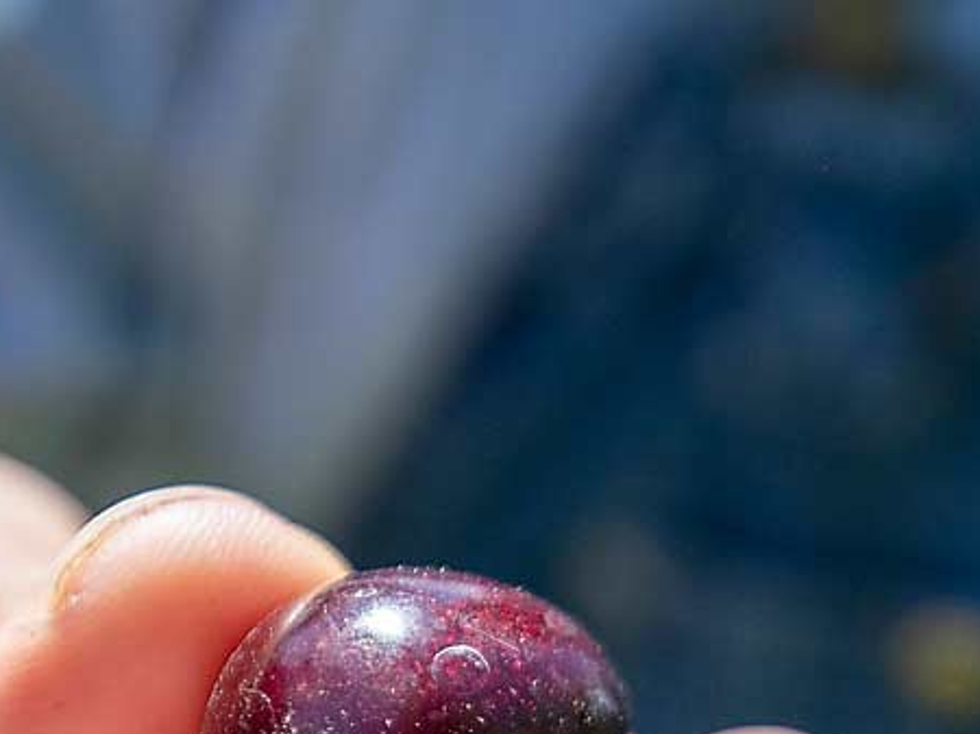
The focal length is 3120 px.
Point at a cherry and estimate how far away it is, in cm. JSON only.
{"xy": [419, 706], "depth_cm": 16.7}
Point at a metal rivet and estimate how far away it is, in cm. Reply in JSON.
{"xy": [961, 663], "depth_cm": 25.0}
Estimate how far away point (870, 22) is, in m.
0.25
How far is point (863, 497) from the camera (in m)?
0.25
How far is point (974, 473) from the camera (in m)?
0.25
